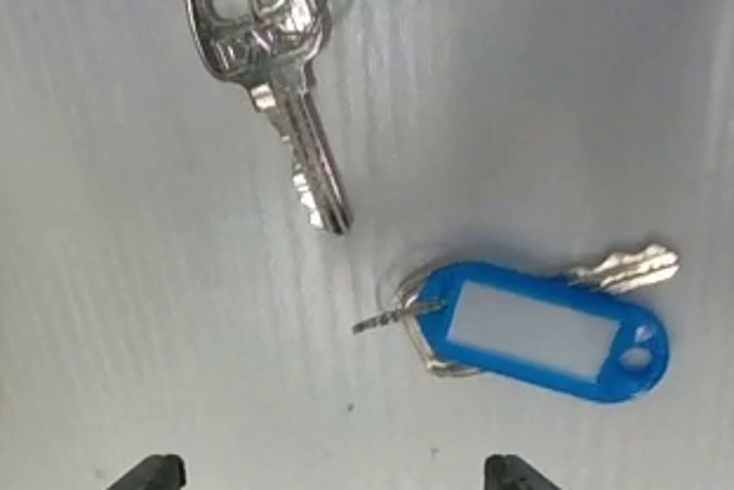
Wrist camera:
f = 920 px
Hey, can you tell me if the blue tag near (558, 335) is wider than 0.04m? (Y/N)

N

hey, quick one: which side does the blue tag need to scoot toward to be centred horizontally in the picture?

Left

